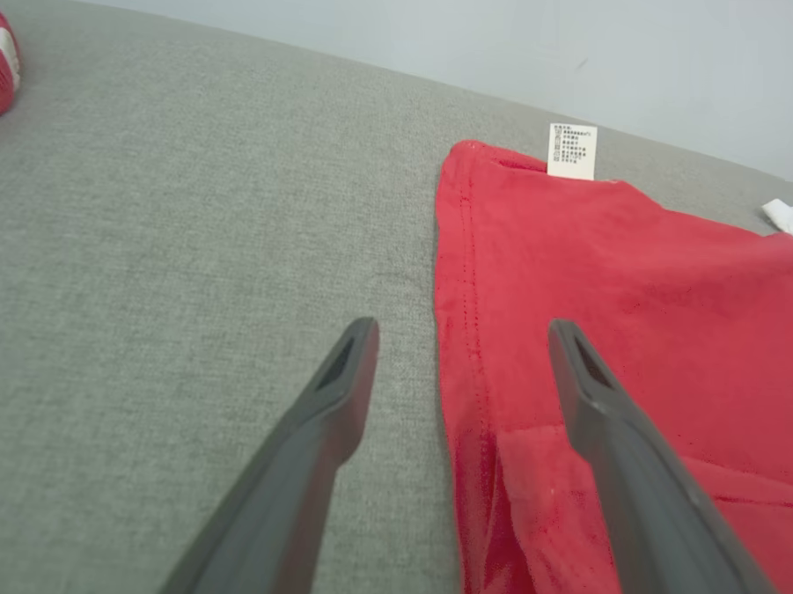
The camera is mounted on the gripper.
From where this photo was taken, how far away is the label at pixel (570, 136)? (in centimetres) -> 22.4 cm from the camera.
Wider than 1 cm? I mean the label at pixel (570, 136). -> Yes.
